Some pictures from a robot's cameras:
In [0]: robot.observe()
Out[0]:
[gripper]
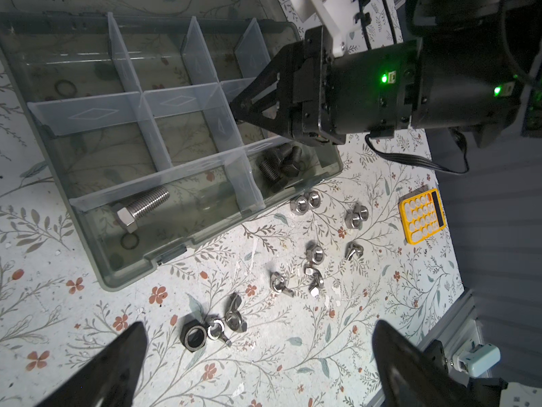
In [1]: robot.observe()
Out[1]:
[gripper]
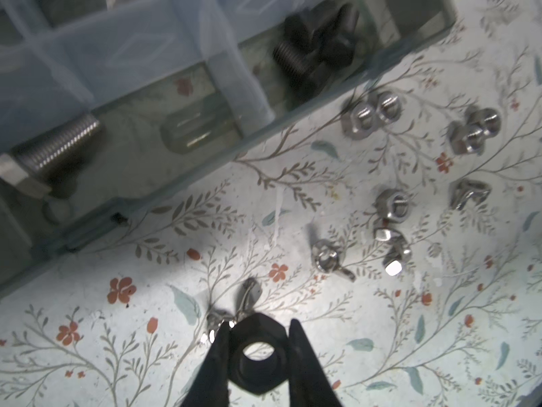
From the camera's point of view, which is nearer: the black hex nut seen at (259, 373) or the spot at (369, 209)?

black hex nut seen at (259, 373)

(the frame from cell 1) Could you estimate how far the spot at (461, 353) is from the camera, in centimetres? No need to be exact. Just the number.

23

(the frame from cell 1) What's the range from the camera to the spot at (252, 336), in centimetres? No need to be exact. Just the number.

9

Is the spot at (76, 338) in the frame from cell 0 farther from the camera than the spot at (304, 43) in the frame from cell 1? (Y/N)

Y

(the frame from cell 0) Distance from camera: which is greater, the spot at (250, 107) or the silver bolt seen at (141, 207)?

spot at (250, 107)

